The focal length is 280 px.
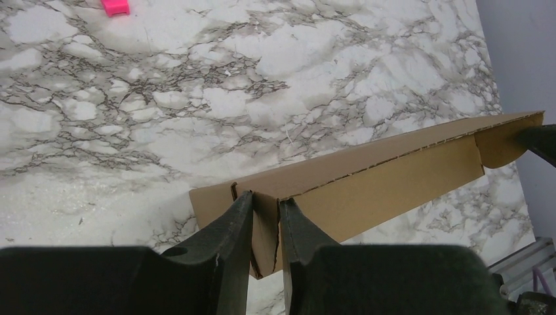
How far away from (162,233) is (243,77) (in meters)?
0.223

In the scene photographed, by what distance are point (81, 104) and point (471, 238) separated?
2.185ft

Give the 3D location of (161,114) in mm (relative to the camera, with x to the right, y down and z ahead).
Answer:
(-141, -55, 336)

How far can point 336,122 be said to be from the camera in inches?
17.50

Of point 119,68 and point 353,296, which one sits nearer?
point 353,296

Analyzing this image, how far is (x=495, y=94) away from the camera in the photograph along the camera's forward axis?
2.134 ft

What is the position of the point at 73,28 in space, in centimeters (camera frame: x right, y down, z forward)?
(-22.8, -14.6, 30.9)

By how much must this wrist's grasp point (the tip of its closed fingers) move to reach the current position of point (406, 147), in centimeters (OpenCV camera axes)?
(10.1, -2.9, 6.4)

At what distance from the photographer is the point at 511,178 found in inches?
24.76

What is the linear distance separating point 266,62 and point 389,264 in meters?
0.404

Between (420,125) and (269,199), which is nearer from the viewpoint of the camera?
(269,199)

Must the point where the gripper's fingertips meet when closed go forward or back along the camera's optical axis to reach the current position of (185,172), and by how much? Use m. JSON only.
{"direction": "forward", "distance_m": 0.190}

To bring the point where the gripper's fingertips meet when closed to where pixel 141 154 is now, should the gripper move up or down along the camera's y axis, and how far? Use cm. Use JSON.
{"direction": "up", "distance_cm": 2.6}

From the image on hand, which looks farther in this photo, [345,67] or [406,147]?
[345,67]

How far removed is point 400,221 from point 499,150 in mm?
234

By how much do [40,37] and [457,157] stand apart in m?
0.439

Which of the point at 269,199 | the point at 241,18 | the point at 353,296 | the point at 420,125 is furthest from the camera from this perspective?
the point at 420,125

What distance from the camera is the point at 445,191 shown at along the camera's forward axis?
0.252 m

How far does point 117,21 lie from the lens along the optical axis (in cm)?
32.9

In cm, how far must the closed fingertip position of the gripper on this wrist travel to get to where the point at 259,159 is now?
23.3

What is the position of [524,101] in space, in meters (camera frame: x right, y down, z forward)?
(0.563, -0.137, 0.650)

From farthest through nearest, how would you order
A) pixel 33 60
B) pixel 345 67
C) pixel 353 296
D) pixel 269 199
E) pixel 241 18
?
pixel 345 67
pixel 241 18
pixel 33 60
pixel 269 199
pixel 353 296

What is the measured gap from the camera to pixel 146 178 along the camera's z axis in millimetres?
320

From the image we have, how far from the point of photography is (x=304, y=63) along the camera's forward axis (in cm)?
43.4

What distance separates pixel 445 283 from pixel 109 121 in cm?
35.4

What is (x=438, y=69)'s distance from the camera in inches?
22.55

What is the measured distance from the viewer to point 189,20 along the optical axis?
0.367 m
